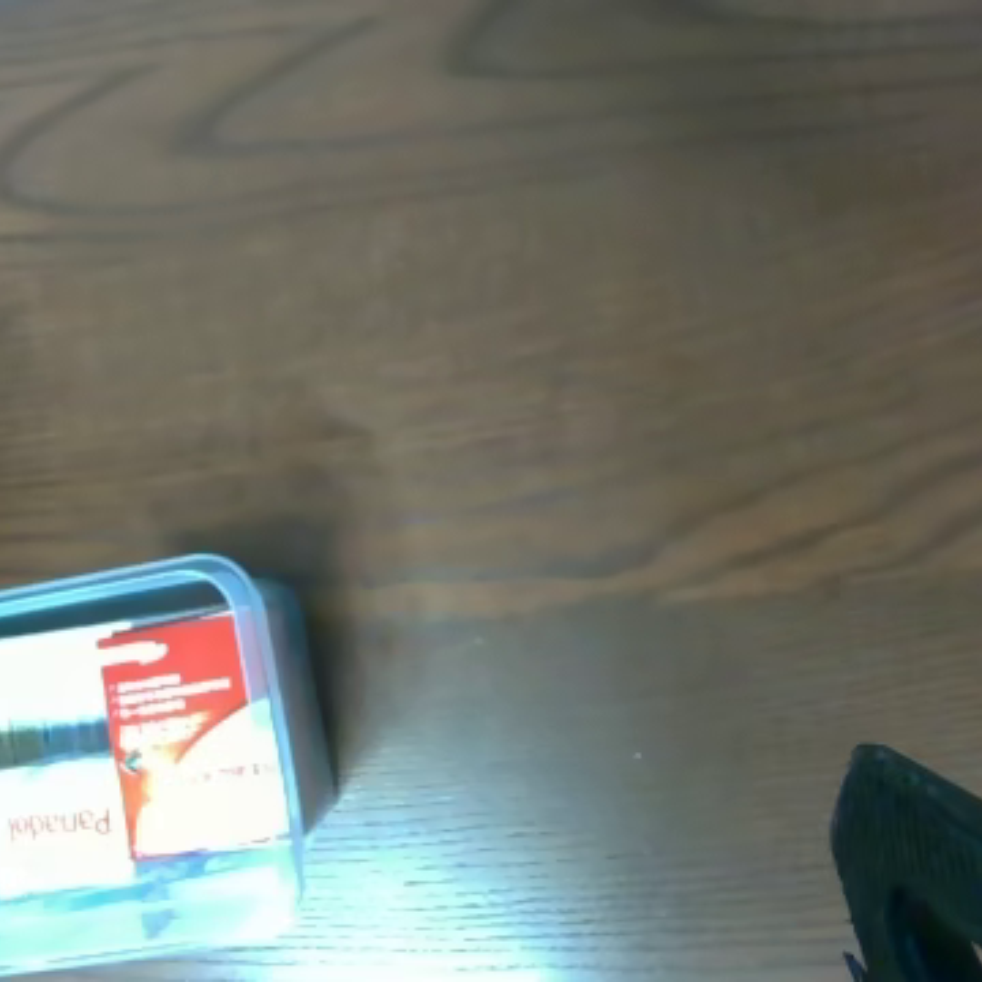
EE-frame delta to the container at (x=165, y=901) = 4 inches left, 9 inches down, 7 inches forward.
